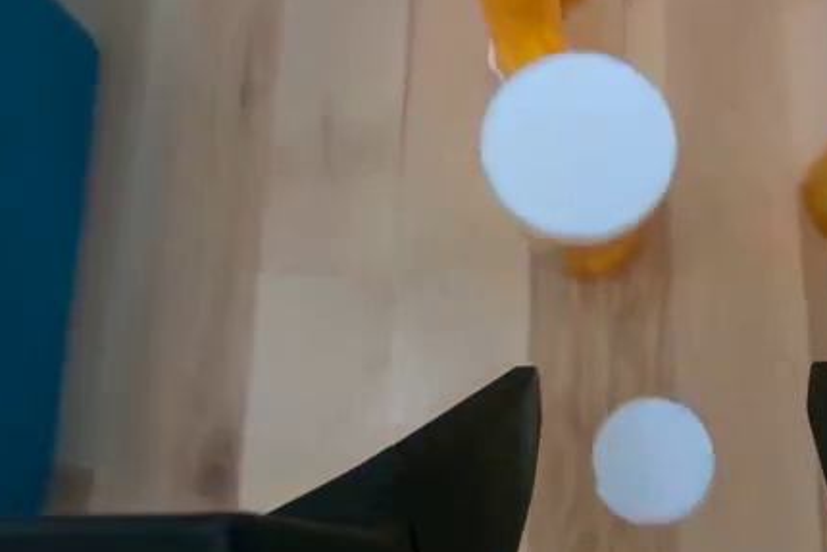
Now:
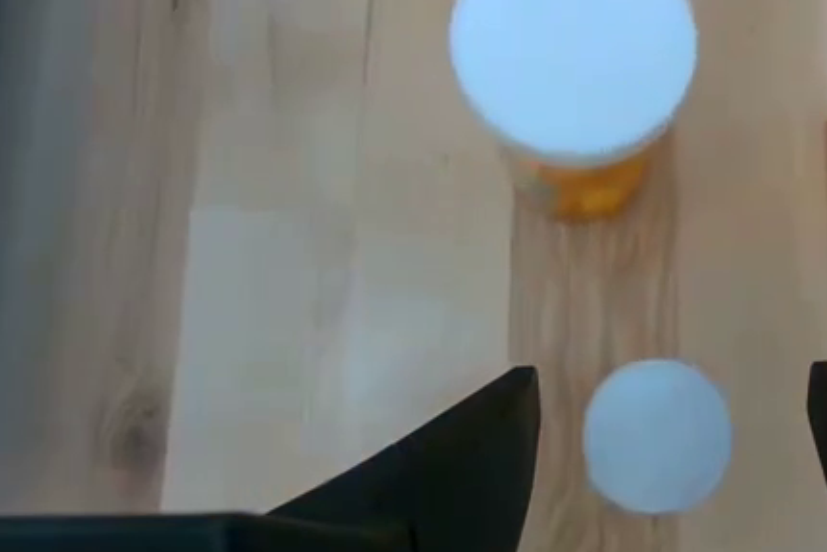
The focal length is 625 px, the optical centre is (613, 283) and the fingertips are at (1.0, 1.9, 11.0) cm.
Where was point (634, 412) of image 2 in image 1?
[634, 438]
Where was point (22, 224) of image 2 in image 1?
[121, 287]
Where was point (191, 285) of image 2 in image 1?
[260, 338]
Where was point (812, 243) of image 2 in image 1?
[789, 288]
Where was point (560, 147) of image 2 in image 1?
[569, 229]
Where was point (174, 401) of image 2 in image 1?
[246, 435]
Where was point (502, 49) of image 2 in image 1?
[524, 154]
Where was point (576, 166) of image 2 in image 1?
[582, 243]
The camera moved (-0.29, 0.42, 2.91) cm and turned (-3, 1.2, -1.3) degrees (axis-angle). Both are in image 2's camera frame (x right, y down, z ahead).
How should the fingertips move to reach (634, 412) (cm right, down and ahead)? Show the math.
In image 1: (634, 438)
Lens distortion: small
Corrected for the turn = (634, 438) rotated by (3, -1.2, 1.3) degrees = (618, 404)
Shift in x = 618 - 634 = -16 px
Pixels from centre = 618 - 613 = 5 px
Depth = (focal length · move right - pixels from centre · move ahead) / shift = (625 · (-0.29) - 5 · 2.91) / (-16) = (-181.25 - 14.55) / (-16) = -195.8 / (-16) = 12.2 cm
Right of the camera = (x - centre x) · depth / focal length = (634 - 613) · 12.2 / 625 = 0.4 cm
Down from the camera = (y - centre y) · depth / focal length = (412 - 283) · 12.2 / 625 = 2.5 cm
From the fingertips = (right, down, depth) - fingertips = (0.4, 2.5, 12.2) - (1.0, 1.9, 11.0) = (-0.6, 0.6, 1.2) cm
Between the fingers? maybe
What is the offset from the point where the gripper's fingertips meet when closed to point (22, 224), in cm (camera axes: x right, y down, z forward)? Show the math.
In image 1: (121, 287)
Lens distortion: small
Corrected for the turn = (121, 287) rotated by (3, -1.2, 1.3) degrees = (99, 243)
Shift in x = 99 - 22 = 77 px
Pixels from centre = 99 - 613 = -514 px
Depth = (focal length · move right - pixels from centre · move ahead) / shift = (625 · (-0.29) - (-514) · 2.91) / 77 = (-181.25 - (-1495.74)) / 77 = 1314.49 / 77 = 17.1 cm
Right of the camera ≈ -16.4 cm
Down from the camera ≈ -1.6 cm
From the fingertips = (right, down, depth) - fingertips = (-16.4, -1.6, 17.1) - (1.0, 1.9, 11.0) = (-17.4, -3.5, 6.1) cm
Between the fingers? no
